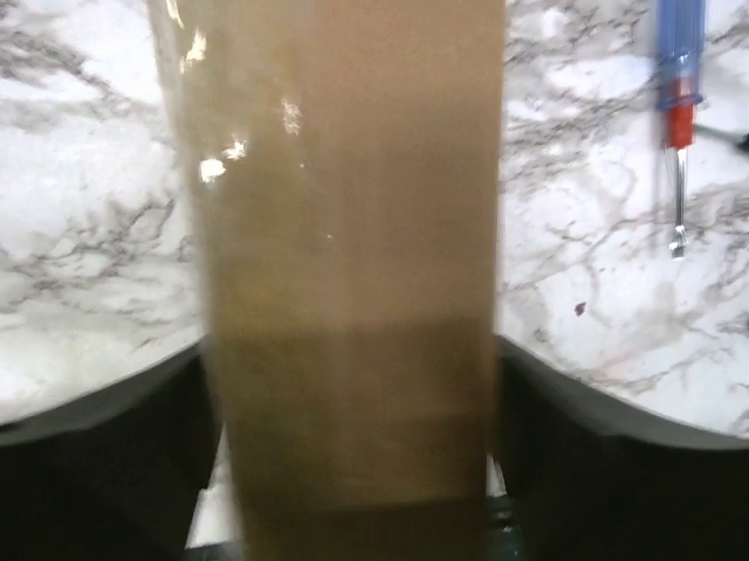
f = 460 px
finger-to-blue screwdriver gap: 0.277 metres
